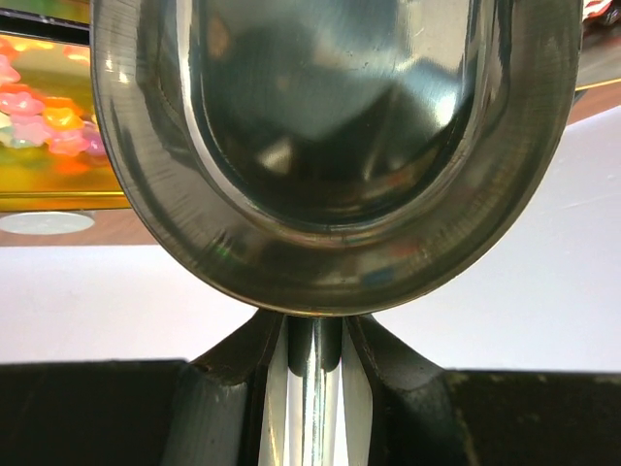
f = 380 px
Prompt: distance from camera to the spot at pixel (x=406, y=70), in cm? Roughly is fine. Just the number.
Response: 12

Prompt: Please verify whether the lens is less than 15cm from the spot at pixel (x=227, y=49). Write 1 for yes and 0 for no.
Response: 1

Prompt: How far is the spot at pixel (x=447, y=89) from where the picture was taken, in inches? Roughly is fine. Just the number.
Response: 5

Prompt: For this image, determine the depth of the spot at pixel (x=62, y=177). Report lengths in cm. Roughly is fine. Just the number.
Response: 26

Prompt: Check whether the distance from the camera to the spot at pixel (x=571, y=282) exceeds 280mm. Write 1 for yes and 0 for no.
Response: 1

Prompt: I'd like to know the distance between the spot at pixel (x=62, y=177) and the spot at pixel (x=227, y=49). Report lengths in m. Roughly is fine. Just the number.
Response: 0.21

